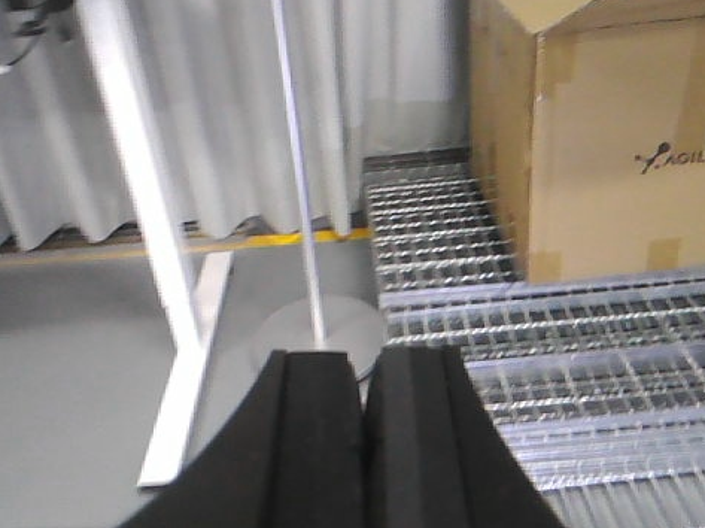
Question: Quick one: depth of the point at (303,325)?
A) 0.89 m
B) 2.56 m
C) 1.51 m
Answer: C

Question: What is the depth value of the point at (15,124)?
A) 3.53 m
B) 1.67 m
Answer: B

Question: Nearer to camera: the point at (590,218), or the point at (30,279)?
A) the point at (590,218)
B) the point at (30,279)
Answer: A

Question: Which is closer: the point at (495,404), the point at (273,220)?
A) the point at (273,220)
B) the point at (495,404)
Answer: B

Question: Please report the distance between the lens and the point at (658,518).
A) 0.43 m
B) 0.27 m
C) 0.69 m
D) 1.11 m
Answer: D

